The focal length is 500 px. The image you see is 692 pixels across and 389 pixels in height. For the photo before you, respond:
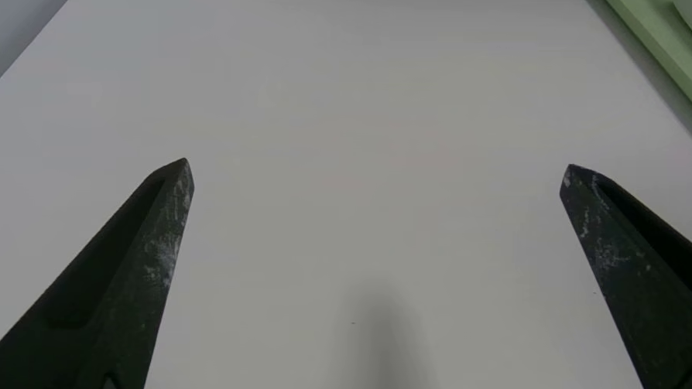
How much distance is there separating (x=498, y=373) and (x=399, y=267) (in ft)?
0.184

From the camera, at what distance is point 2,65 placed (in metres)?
0.339

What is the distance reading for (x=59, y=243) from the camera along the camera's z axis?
22.0cm

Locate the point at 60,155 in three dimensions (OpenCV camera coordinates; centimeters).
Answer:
(-15.3, -2.1, 26.3)

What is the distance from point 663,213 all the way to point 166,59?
0.300 m

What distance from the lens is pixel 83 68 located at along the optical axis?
32.4 centimetres

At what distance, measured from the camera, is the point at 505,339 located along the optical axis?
0.612 ft

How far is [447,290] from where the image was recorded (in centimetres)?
20.2

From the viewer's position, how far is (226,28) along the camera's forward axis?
35.9 cm

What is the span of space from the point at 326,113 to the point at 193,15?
16.3cm

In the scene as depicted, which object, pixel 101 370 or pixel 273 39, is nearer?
pixel 101 370

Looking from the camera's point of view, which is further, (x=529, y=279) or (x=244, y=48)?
(x=244, y=48)

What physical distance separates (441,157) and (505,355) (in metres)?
0.110

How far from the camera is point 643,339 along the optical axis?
9.0 cm

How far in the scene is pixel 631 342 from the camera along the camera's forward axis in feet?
0.308

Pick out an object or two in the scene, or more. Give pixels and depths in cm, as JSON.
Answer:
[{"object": "counter", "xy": [339, 142], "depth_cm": 26.8}]

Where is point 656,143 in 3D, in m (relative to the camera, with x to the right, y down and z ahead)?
(0.165, -0.027, 0.265)

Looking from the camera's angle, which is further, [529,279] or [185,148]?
[185,148]
